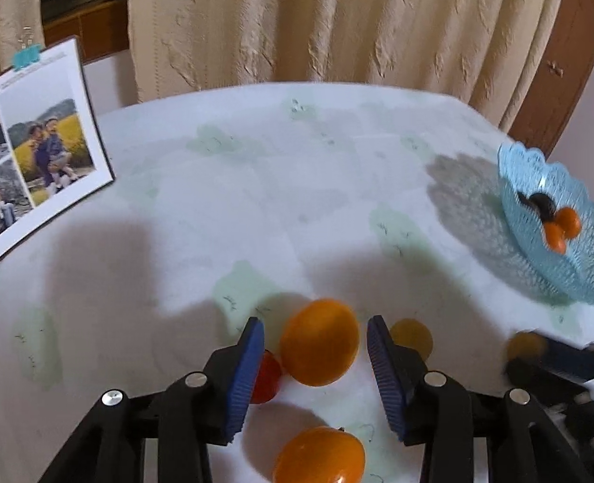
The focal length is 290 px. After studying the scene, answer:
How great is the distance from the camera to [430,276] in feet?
0.62

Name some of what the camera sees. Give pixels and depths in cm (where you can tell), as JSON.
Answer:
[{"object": "photo calendar", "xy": [10, 173]}, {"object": "round white table", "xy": [247, 202], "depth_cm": 21.9}, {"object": "orange", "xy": [320, 342], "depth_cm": 12.3}, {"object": "brown wooden door", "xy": [566, 45]}]

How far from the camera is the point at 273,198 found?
22.4cm

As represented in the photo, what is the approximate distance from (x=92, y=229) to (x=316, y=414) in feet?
0.67

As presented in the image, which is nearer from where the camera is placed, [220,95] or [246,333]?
[246,333]

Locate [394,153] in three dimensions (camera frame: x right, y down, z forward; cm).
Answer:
(10.2, -9.4, 29.0)

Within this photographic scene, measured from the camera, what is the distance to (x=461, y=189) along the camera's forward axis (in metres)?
0.26

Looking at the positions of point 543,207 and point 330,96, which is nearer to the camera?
point 543,207

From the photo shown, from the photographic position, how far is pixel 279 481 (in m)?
0.09

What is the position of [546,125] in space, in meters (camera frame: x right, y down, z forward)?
(1.625, -0.794, 1.290)

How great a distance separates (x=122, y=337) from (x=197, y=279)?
0.06 metres

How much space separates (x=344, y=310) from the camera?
132mm

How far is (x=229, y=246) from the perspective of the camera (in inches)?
7.51

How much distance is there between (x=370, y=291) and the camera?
0.18 metres

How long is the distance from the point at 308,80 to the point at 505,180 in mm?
448

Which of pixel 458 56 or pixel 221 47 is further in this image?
pixel 458 56

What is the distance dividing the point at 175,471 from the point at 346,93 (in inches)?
16.30

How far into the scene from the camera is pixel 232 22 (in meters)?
0.38
